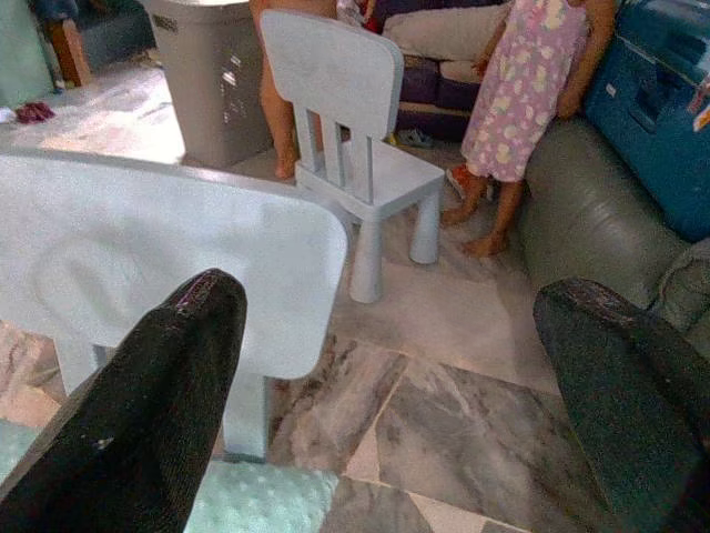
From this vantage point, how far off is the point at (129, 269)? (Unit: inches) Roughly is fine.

Looks like 16 inches.

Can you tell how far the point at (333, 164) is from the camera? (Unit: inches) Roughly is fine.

Around 40 inches.

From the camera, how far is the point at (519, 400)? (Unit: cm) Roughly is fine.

Maybe 97 centimeters.

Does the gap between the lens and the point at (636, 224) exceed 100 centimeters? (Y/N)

N

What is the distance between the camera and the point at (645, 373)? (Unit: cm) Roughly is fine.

7 centimeters from the camera.

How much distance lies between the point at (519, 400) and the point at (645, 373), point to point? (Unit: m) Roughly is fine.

Straight line: 0.99 meters.

